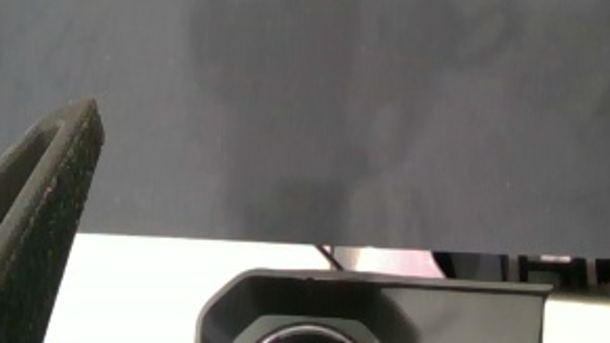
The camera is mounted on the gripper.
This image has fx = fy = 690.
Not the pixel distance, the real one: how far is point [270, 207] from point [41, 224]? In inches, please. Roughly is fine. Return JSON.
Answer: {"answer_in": 12}
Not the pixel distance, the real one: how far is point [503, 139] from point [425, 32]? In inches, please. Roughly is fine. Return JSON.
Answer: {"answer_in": 3}
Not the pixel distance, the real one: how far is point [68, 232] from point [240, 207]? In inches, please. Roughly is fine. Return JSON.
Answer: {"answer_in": 11}
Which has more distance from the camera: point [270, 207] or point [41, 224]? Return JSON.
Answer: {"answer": "point [270, 207]"}
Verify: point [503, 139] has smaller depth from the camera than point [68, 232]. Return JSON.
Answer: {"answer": false}
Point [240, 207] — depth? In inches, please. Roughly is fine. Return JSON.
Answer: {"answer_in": 15}
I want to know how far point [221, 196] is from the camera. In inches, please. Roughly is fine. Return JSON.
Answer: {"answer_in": 15}
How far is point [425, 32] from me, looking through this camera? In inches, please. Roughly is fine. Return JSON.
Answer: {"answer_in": 14}
